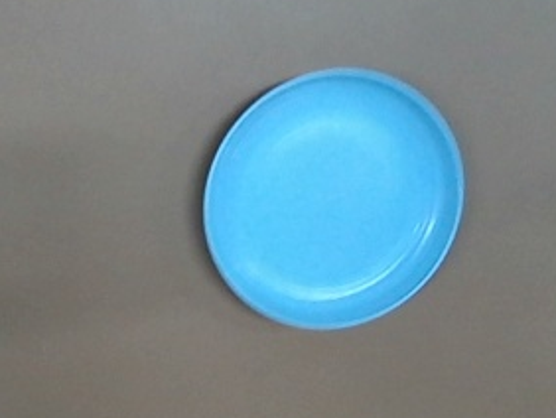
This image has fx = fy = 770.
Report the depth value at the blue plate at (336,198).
roughly 23.3 in
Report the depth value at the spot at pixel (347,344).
roughly 24.8 in
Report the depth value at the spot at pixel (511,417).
roughly 26.7 in
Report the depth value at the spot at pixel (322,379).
roughly 24.9 in
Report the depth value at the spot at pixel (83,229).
roughly 22.0 in
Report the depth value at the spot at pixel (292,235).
roughly 23.3 in
